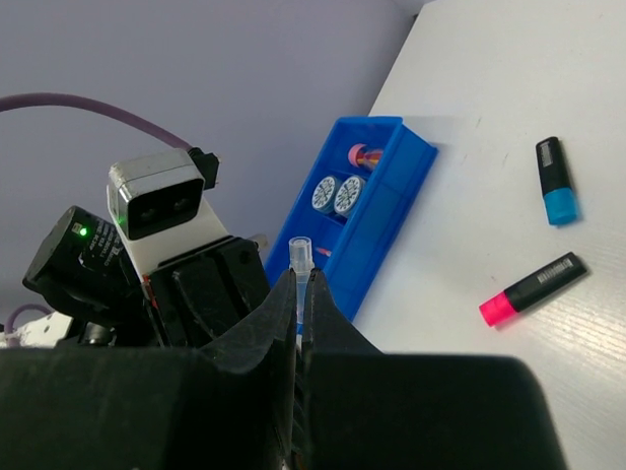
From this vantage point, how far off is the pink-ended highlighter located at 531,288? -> Approx. 0.378 meters.
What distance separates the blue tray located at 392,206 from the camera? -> Approx. 0.576 meters.
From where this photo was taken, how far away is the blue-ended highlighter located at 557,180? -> Approx. 0.397 meters.
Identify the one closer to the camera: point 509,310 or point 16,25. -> Point 509,310.
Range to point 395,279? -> Approx. 0.559 meters.
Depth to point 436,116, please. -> Approx. 0.622 meters.
